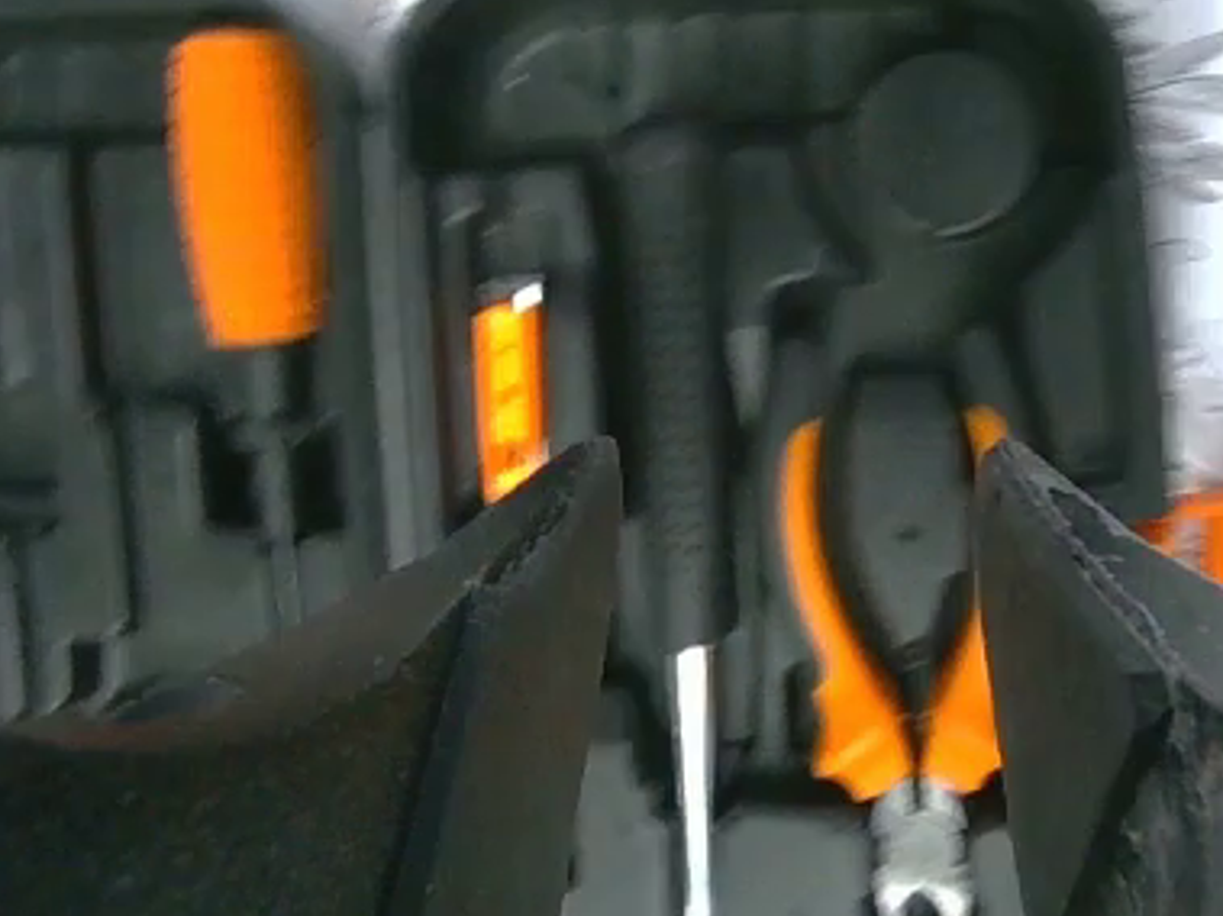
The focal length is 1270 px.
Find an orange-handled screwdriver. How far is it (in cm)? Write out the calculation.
Location: (246, 195)
Opposite edges: (203, 330), (319, 320)
Size in pixels = √((319 - 203)² + (330 - 320)²) = 116 px
Physical size ≈ 2.4 cm
Depth = focal length × physical size / size in pixels = 1270 × 2.4 / 116 = 26.3 cm
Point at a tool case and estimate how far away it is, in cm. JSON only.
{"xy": [1, 430], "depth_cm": 28.4}
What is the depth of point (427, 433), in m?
0.25
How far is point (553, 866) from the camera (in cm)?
11.0
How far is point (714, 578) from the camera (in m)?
0.25
